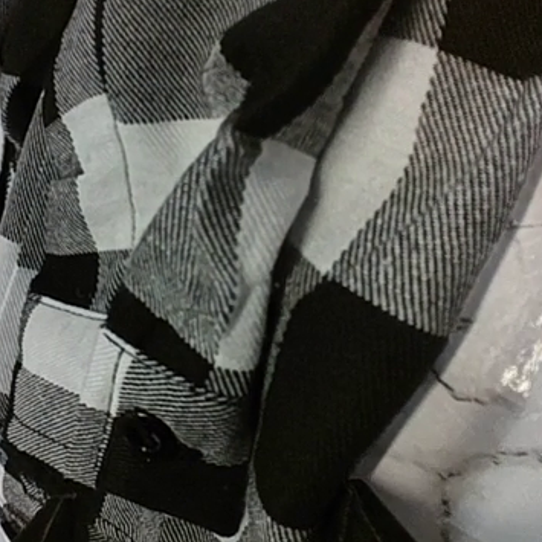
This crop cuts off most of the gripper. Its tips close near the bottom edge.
Question: Question for the scene: gripper goes 0.016 m ahead in its facing direction — is the black-and-white checked shirt at column 191, row 98 still beyond it?
Answer: Yes

Question: From the wrist camera's point of view, how high or low is the black-and-white checked shirt at column 191, row 98 relative to the gripper's aim?
Answer: Up by 0.072 m

Question: How far to the side of the end effector does the black-and-white checked shirt at column 191, row 98 lie?
Answer: Left by 0.002 m

